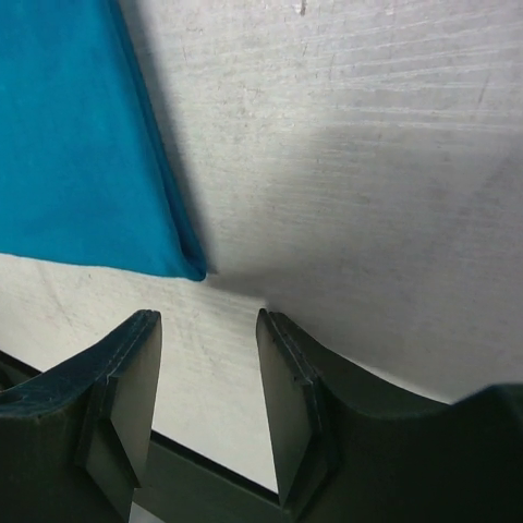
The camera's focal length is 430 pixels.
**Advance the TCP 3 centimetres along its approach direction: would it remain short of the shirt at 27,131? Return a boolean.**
true

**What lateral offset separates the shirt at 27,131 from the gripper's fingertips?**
left: 6.8 centimetres

